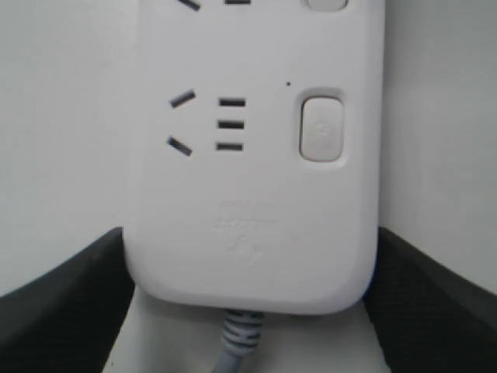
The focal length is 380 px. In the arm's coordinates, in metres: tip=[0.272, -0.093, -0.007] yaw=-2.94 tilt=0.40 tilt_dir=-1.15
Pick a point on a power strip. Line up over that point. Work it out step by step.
Power strip: at (252, 215)
Where the gripper would land: (252, 271)
Offset right in the image ≈ 0.002 m
Offset up in the image ≈ 0.019 m
Image right, in the arm's axes = (cos(yaw), sin(yaw)) = (cos(-2.94), sin(-2.94)) = (-0.980, -0.200)
Image up, in the arm's axes = (-sin(yaw), cos(yaw)) = (0.200, -0.980)
Move = offset right × image right + offset up × image up = 0.002 × (-0.980, -0.200) + 0.019 × (0.200, -0.980) = (0.002, -0.019) m
New position = tip + move = (0.272, -0.093) + (0.002, -0.019) = (0.274, -0.112) m
Length of the move = √(0.002² + (-0.019)²) = 0.019 m
Lined up already (within 0.02 m)? 0.019 < 0.02, so yes
